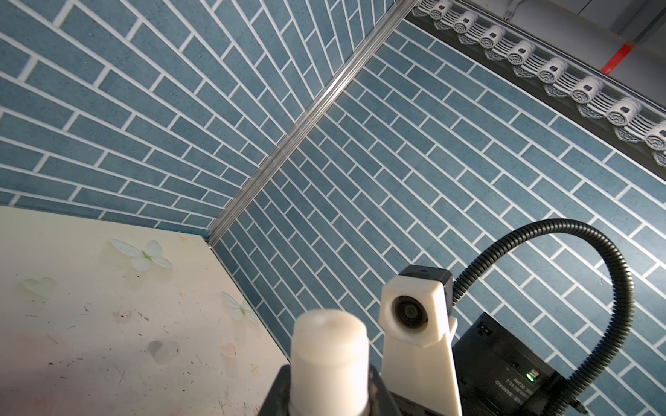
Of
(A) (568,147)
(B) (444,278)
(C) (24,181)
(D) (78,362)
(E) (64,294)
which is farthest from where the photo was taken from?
(A) (568,147)

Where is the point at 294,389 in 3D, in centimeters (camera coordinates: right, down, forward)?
(-1.1, 4.8, 6.8)

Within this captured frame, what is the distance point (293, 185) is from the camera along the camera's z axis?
76.0cm

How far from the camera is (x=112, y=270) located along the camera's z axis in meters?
0.43

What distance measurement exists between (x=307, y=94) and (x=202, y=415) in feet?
2.30

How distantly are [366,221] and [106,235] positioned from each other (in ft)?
1.85

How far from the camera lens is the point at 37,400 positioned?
9.41 inches

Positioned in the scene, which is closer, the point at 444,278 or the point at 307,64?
the point at 444,278

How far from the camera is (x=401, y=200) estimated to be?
2.174 feet

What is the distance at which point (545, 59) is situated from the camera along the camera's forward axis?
64.0cm

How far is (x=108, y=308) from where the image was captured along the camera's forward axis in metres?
0.37

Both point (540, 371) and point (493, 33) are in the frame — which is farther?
point (493, 33)

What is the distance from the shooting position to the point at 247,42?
51.6 centimetres

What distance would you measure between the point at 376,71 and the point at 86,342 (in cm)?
82.4

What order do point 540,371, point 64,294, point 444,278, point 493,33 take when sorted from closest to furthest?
point 444,278, point 540,371, point 64,294, point 493,33

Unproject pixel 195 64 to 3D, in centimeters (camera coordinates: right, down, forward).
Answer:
(-25.0, -24.0, 47.3)

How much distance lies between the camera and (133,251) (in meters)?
0.49

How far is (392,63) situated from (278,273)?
2.110 ft

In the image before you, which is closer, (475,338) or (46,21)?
(475,338)

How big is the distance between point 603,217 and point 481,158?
257 millimetres

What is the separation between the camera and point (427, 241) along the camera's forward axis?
2.050 ft

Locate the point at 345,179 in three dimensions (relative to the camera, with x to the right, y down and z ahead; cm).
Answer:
(3.4, -6.9, 71.7)

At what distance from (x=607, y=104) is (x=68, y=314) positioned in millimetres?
1045
